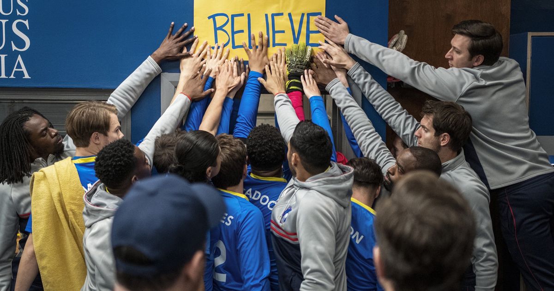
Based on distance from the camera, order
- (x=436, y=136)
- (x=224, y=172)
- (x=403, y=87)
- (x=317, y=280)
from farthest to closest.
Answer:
(x=403, y=87) > (x=436, y=136) > (x=224, y=172) > (x=317, y=280)

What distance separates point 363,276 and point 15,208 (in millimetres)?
1687

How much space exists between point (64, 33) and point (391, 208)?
2.50 metres

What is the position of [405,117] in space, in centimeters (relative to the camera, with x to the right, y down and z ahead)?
(76, -17, 279)

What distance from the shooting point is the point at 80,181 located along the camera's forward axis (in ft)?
7.13

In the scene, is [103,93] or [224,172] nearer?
[224,172]

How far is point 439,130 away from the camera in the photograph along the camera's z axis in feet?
8.27

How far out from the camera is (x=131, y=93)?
280 centimetres

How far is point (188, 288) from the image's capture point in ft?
3.42

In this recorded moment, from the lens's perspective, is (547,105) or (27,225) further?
(547,105)

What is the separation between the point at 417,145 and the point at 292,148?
996 mm

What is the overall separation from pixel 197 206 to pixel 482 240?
6.18ft

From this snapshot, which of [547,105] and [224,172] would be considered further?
[547,105]

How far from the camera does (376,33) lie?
286cm

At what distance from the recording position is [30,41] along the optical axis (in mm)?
2840

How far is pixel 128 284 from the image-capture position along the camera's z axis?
1.02 metres

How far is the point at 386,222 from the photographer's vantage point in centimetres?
104

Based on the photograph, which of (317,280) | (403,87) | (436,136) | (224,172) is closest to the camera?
(317,280)

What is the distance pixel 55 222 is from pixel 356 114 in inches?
65.8

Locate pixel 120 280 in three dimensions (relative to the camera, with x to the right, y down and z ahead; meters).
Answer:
(-0.34, 0.29, 1.03)

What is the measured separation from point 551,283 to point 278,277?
1564 millimetres

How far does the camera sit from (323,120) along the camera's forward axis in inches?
103

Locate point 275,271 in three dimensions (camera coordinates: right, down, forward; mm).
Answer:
(-8, 594, 2213)
